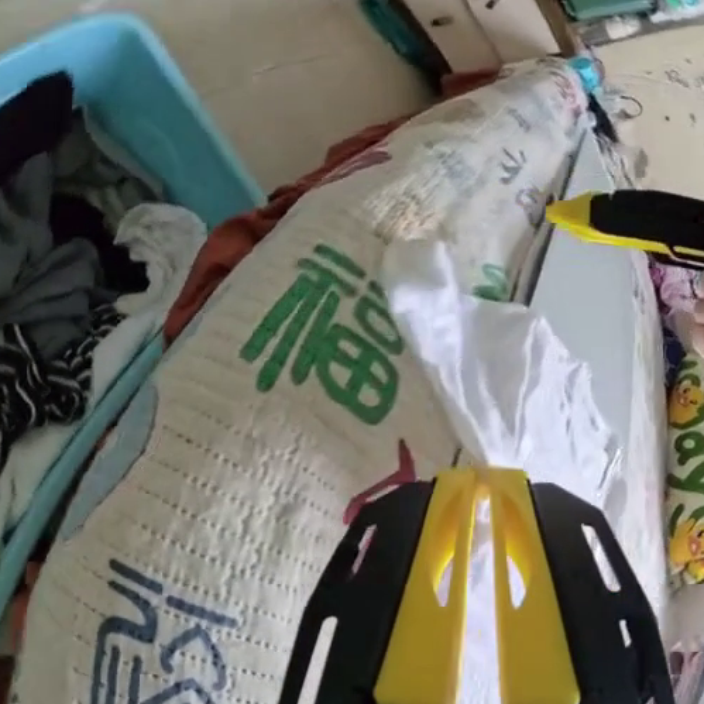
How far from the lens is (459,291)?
1.036ft

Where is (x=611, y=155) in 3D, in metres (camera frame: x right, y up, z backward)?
(0.736, 0.680, -1.026)

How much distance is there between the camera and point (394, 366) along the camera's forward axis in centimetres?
24.4

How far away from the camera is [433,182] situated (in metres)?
0.349

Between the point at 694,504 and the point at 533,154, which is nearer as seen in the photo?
the point at 533,154

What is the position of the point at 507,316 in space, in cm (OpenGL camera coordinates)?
(13.3, 3.5, -33.5)

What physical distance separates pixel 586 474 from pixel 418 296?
0.304m

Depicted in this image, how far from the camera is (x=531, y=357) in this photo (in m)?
0.330

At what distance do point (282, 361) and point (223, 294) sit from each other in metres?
0.070

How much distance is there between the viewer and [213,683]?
0.402 feet

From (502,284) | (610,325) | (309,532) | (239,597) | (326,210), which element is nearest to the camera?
(239,597)

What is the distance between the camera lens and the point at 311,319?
0.224 metres

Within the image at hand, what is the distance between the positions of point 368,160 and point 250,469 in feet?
0.936

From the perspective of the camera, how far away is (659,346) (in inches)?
50.28

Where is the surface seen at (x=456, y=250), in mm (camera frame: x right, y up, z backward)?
(83, 88, -332)

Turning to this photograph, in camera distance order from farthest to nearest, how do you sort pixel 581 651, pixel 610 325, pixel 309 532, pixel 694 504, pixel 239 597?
pixel 694 504, pixel 610 325, pixel 309 532, pixel 239 597, pixel 581 651

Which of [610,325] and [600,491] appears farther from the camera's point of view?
[610,325]

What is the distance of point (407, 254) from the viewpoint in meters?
0.287

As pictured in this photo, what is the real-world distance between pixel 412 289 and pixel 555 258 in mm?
276

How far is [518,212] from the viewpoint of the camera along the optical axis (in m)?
0.447

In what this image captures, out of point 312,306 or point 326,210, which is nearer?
point 312,306

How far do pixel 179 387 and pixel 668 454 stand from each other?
1.585m

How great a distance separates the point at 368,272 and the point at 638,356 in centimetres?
96.5
